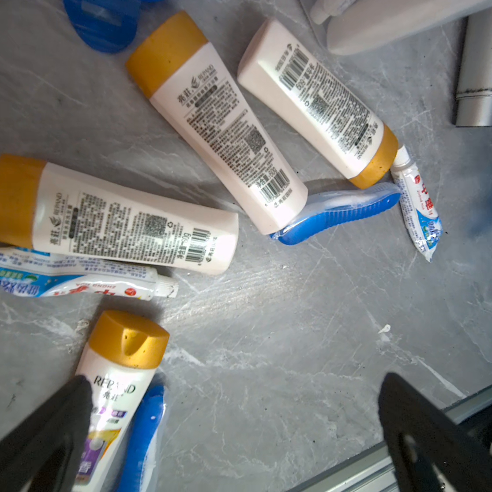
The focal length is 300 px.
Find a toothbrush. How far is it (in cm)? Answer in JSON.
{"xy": [336, 210], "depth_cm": 20.4}
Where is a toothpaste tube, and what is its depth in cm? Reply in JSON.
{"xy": [71, 277], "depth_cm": 15.1}
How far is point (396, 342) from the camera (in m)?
0.279
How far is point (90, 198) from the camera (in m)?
0.141
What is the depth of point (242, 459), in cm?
24.0
